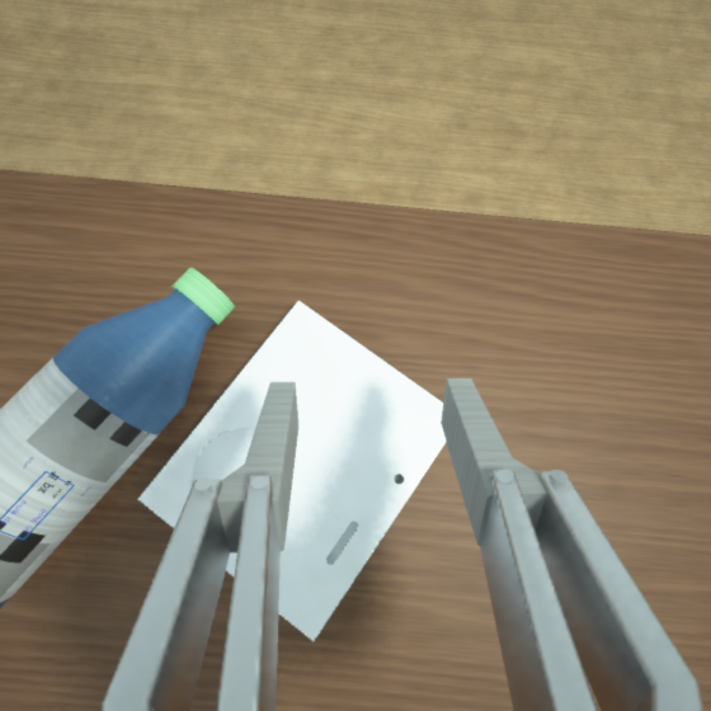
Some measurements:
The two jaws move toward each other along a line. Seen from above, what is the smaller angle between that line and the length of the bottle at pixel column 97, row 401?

Approximately 50°.

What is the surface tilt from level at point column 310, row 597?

Approximately 0°.

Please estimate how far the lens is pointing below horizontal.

Approximately 76°.

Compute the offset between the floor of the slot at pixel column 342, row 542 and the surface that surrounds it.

Approximately 0.4 cm.

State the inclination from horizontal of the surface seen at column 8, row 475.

Approximately 12°.

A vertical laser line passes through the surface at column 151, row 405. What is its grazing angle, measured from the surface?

Approximately 31°.

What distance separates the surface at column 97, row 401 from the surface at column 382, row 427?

Approximately 13.7 cm.

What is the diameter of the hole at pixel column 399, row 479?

Approximately 0.5 cm.

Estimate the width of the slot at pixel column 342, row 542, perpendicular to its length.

Approximately 0.5 cm.

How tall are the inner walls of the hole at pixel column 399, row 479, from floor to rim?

Approximately 0.9 cm.

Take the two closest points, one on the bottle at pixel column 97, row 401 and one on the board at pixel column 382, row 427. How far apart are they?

Approximately 1.2 cm.

